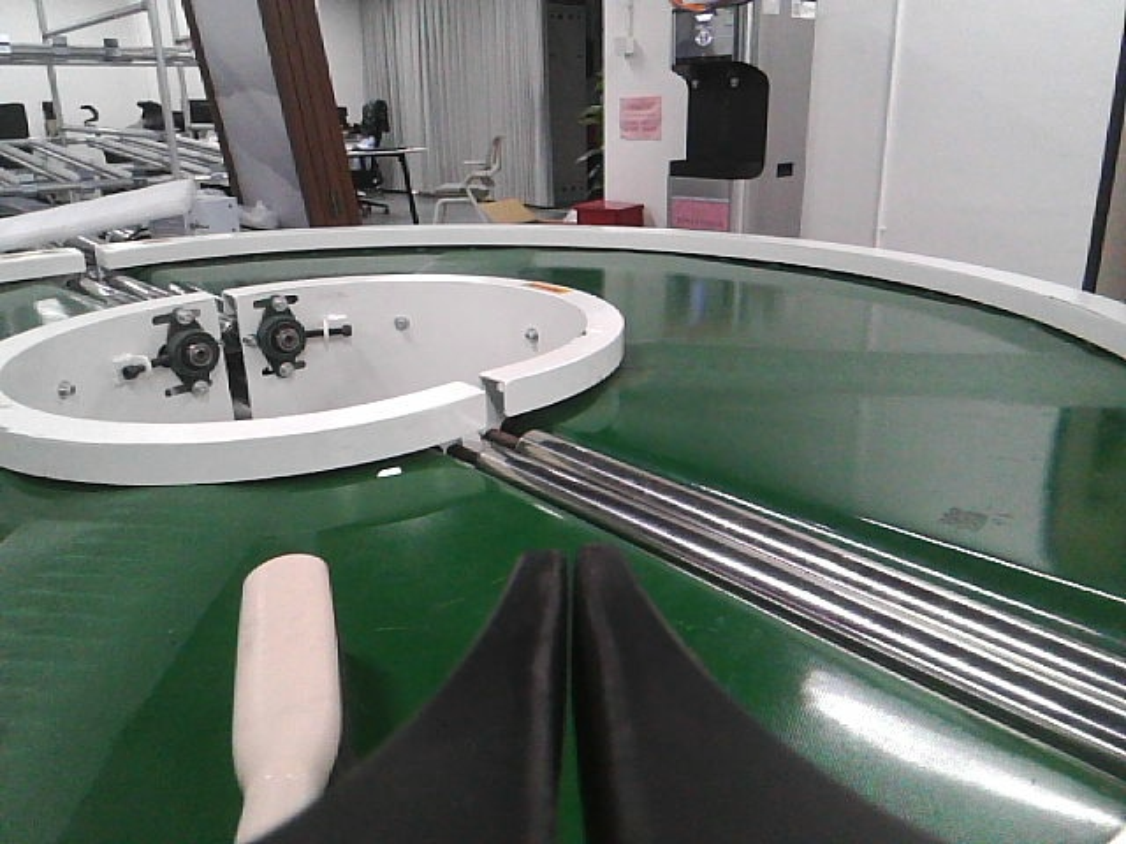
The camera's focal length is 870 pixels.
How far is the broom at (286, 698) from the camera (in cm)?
33.8
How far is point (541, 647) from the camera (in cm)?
9.2
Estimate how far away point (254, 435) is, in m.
0.619
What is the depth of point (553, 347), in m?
1.040
